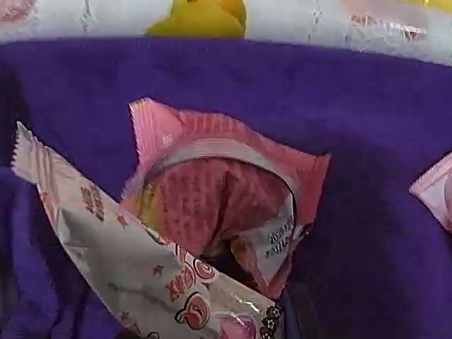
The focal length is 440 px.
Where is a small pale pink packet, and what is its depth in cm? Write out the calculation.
Location: (208, 320)
Endpoints: (123, 325), (179, 246)
Size in pixels = sqrt((179 - 123)**2 + (325 - 246)**2) = 97 px
True size ~ 2.3 cm
Depth = focal length * true size / size in pixels = 440 * 2.3 / 97 = 10.4 cm
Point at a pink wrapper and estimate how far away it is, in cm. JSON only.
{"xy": [212, 186], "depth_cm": 15.4}
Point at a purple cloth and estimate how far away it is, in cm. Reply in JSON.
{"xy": [386, 276], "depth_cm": 21.3}
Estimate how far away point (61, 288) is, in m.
0.148
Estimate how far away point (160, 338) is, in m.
0.096
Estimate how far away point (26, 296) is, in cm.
13.6
